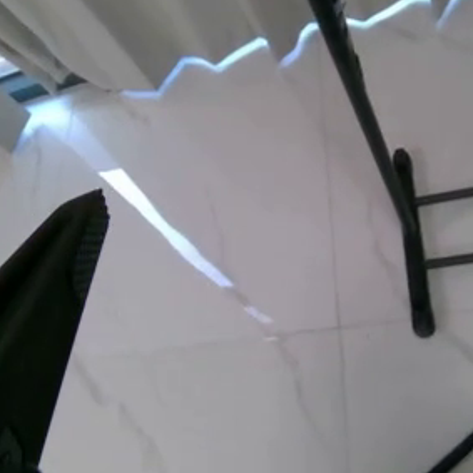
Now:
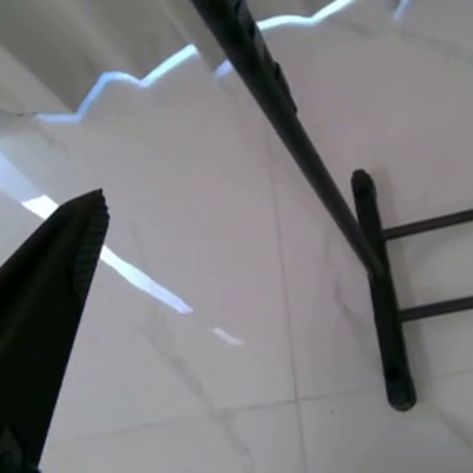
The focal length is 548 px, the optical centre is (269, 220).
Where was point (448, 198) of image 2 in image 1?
[472, 174]
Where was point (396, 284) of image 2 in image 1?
[425, 240]
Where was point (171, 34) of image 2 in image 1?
[244, 27]
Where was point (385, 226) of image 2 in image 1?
[418, 194]
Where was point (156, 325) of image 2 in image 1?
[223, 265]
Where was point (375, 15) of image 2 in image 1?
[420, 23]
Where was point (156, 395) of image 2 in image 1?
[221, 319]
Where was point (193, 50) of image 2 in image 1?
[262, 42]
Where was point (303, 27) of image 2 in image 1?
[358, 29]
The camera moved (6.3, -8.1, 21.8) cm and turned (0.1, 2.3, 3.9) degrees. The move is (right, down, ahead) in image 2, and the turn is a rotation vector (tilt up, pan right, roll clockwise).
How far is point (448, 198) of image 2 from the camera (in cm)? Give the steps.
Match in image 1: (472, 174)
Lens distortion: small
Corrected for the turn = (472, 174) rotated by (-0.1, -2.3, -3.9) degrees = (444, 163)
Disparity in y = 163 - 198 = -35 px
Pixels from centre = 163 - 220 = -57 px
Depth = (focal length * move down - pixels from centre * move ahead) / disparity = (548 * (-8.1) - (-57) * 21.8) / (-35) = (-4438.8 - (-1242.6)) / (-35) = -3196.2 / (-35) = 91.3 cm
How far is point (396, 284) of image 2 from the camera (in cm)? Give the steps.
Match in image 1: (425, 240)
Lens distortion: small
Corrected for the turn = (425, 240) rotated by (-0.1, -2.3, -3.9) degrees = (403, 231)
Disparity in y = 231 - 284 = -53 px
Pixels from centre = 231 - 220 = 11 px
Depth = (focal length * move down - pixels from centre * move ahead) / disparity = (548 * (-8.1) - 11 * 21.8) / (-53) = (-4438.8 - 239.8) / (-53) = -4678.6 / (-53) = 88.3 cm
